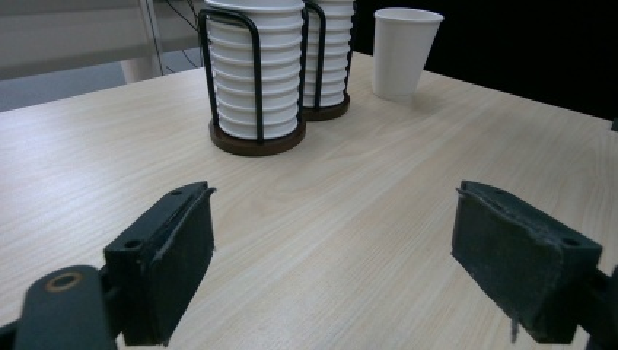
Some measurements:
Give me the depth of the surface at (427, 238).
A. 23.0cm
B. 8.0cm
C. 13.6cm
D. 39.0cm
A.
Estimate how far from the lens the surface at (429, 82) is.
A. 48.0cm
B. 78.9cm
A.
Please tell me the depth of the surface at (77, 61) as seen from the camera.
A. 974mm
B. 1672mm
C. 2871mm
A.
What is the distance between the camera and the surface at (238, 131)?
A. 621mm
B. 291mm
B.
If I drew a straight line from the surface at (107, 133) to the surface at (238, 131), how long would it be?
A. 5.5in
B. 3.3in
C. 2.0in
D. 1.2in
A.
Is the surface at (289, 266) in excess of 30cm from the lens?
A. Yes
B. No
B.
